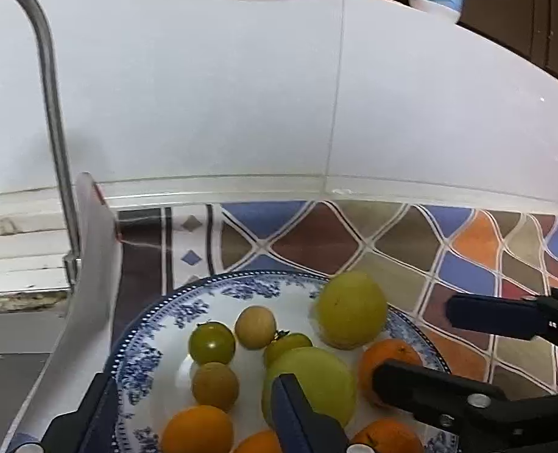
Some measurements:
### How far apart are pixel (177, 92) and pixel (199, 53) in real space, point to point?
1.5 in

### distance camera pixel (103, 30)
9.7 in

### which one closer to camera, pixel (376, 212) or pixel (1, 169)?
pixel (1, 169)

